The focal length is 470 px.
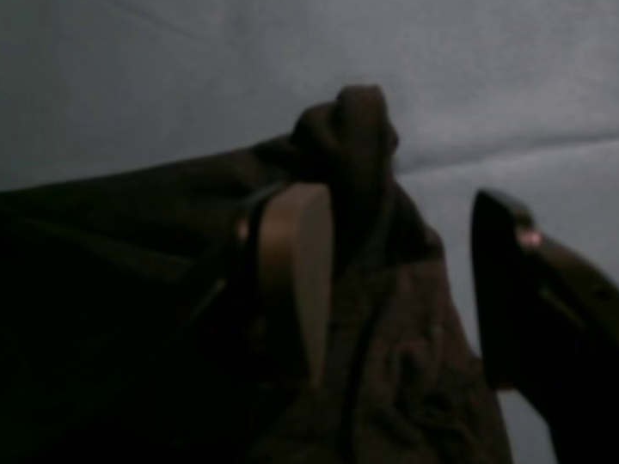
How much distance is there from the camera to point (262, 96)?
0.254 meters

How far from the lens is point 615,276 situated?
21.4cm

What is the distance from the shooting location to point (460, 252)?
227mm

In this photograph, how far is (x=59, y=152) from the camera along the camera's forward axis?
0.858 feet

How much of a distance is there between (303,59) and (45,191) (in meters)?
0.139

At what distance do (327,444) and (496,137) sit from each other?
6.68 inches

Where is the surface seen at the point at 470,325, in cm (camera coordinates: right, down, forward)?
(7.8, 4.5, 21.8)

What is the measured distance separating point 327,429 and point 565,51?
227 millimetres

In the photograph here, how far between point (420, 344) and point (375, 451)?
4.9 cm

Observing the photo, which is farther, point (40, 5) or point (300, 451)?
point (40, 5)

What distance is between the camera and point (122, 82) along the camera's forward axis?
265 mm

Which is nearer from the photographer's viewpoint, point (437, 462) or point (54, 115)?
point (437, 462)

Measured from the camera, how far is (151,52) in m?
0.266

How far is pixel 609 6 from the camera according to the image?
0.238 meters

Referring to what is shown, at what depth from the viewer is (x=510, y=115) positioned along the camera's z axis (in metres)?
0.236

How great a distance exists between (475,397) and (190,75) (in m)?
0.213

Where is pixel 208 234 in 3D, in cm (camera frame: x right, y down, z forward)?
(-4.3, 0.1, 22.3)

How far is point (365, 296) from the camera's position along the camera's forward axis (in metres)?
0.211

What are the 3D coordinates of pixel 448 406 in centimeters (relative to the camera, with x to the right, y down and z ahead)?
(6.1, 7.7, 19.8)

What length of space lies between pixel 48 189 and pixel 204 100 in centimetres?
8.3
